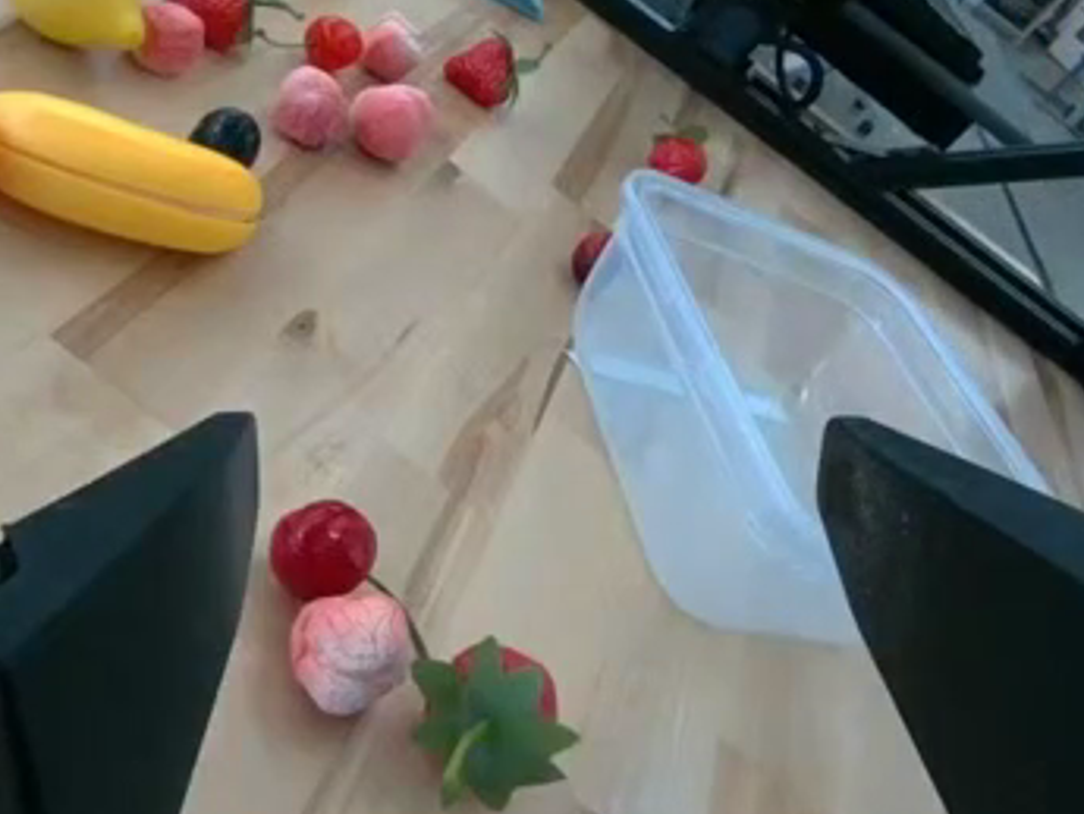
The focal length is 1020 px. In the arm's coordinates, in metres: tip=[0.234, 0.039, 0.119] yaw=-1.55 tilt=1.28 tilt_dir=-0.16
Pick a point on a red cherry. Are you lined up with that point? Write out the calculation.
Red cherry: at (322, 542)
Going straight down, the gripper lands: below the image
Offset right in the image ≈ 0.038 m
Offset up in the image ≈ 0.100 m
Image right, in the arm's axes = (cos(yaw), sin(yaw)) = (cos(-1.55), sin(-1.55)) = (0.021, -1.000)
Image up, in the arm's axes = (-sin(yaw), cos(yaw)) = (1.000, 0.021)
Move = offset right * image right + offset up * image up = 0.038 * (0.021, -1.000) + 0.100 * (1.000, 0.021) = (0.101, -0.036) m
Goal = tip + move = (0.234, 0.039) + (0.101, -0.036) = (0.335, 0.003) m
Distance to move = sqrt(0.101^2 + (-0.036)^2) = 0.107 m
Lined up (within 0.02 m)? 0.107 >= 0.02, so no
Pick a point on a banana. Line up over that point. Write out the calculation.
Banana: at (76, 161)
Going straight down, the gripper lands: below the image
Offset right in the image ≈ -0.065 m
Offset up in the image ≈ 0.205 m
Image right, in the arm's axes = (cos(yaw), sin(yaw)) = (cos(-1.55), sin(-1.55)) = (0.021, -1.000)
Image up, in the arm's axes = (-sin(yaw), cos(yaw)) = (1.000, 0.021)
Move = offset right * image right + offset up * image up = -0.065 * (0.021, -1.000) + 0.205 * (1.000, 0.021) = (0.204, 0.069) m
Goal = tip + move = (0.234, 0.039) + (0.204, 0.069) = (0.438, 0.108) m
Distance to move = sqrt(0.204^2 + 0.069^2) = 0.215 m
Lined up before the move (within 0.02 m)? 0.215 >= 0.02, so no
